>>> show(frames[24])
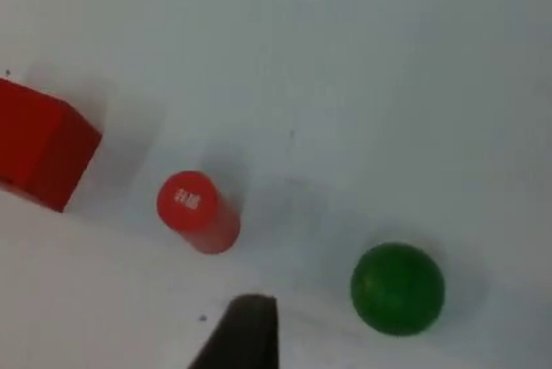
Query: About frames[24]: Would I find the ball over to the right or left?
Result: Right.
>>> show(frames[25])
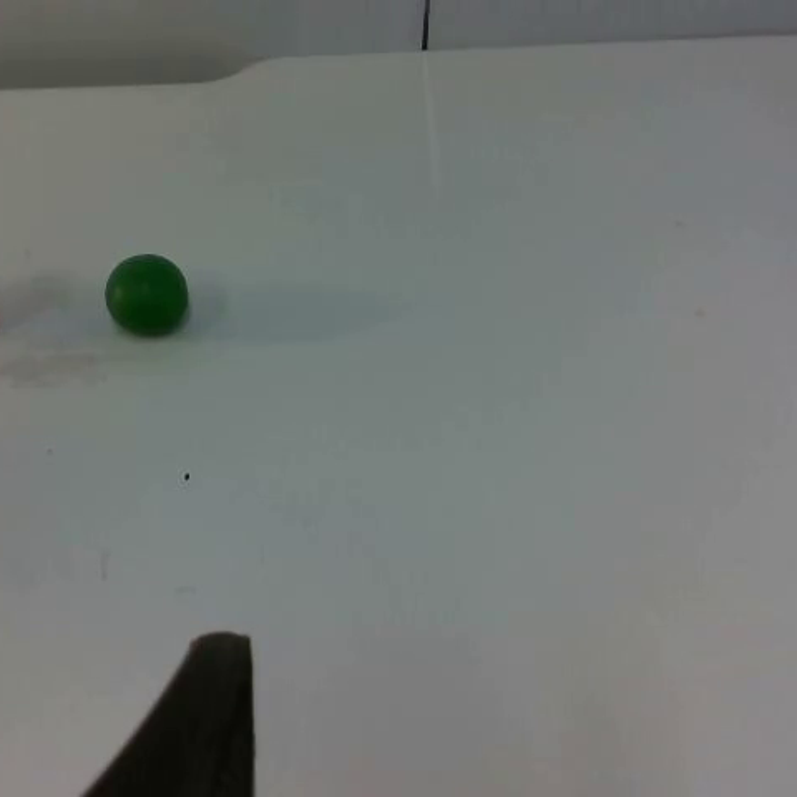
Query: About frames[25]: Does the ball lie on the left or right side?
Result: Left.
